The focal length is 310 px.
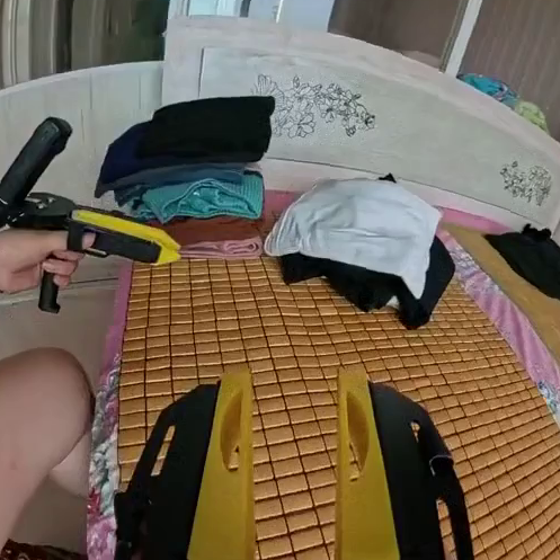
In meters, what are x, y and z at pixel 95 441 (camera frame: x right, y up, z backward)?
(-0.270, -0.210, -0.363)

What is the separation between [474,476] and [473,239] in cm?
100.6

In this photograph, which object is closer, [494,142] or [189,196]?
[189,196]

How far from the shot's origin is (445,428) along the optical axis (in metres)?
0.439

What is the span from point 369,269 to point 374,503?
21.91 inches

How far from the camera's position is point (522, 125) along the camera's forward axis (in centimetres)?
106.1

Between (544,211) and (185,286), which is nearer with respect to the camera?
(185,286)

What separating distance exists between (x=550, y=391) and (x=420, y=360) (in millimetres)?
398

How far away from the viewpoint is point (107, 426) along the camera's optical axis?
1.230ft

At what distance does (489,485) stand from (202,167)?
777 mm

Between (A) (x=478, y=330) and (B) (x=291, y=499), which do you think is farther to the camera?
(A) (x=478, y=330)

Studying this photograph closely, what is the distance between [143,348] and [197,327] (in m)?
0.100

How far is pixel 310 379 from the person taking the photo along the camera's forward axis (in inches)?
19.07

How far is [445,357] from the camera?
0.576m

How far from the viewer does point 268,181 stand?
1054 mm

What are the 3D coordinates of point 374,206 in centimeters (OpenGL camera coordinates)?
(18.9, 15.6, -63.5)

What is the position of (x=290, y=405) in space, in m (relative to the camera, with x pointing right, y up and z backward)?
(0.014, -0.183, -0.438)

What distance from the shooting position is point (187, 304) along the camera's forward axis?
22.77 inches

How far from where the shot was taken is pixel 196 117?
0.612 meters

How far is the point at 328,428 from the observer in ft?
1.362

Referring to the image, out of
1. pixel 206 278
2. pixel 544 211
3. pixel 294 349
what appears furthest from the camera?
pixel 544 211

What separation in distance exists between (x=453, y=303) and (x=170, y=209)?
69.5 centimetres

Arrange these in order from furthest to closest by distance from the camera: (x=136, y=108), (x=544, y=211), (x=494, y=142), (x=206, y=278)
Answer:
(x=544, y=211) > (x=494, y=142) > (x=136, y=108) > (x=206, y=278)
